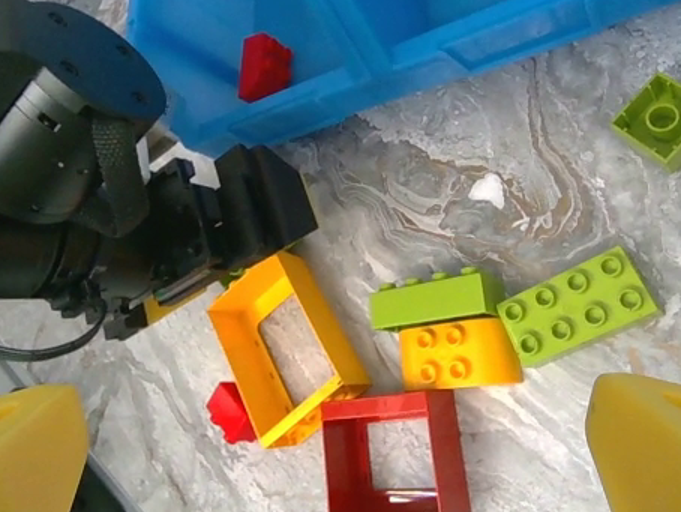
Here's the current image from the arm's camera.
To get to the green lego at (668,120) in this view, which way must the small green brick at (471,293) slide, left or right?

right

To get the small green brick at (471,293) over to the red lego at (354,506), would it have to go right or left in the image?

left

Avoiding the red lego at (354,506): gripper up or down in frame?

up

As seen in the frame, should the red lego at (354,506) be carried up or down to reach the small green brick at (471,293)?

up

